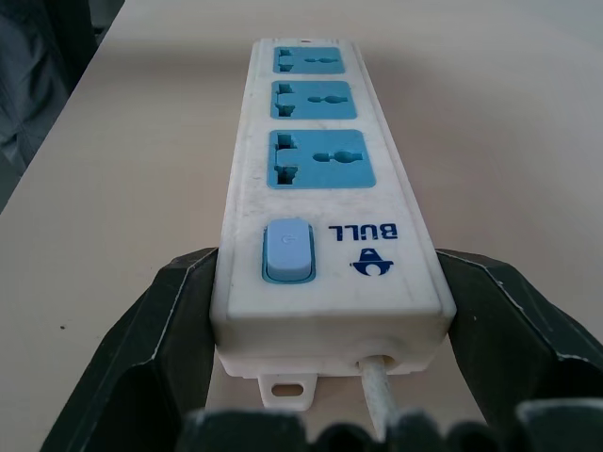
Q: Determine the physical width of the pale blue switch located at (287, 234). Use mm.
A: 10 millimeters.
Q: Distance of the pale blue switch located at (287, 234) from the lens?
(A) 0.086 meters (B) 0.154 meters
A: (A)
